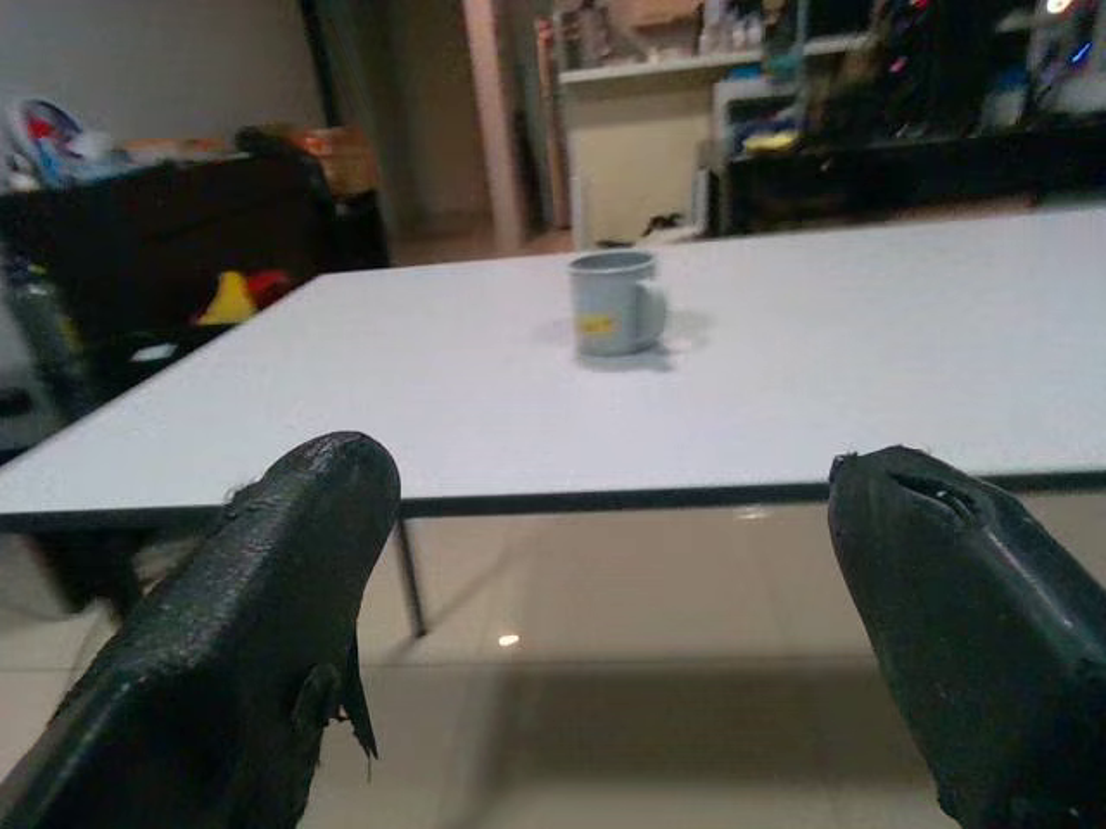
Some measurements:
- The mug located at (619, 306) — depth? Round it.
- 23in
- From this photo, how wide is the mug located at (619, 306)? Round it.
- 3in
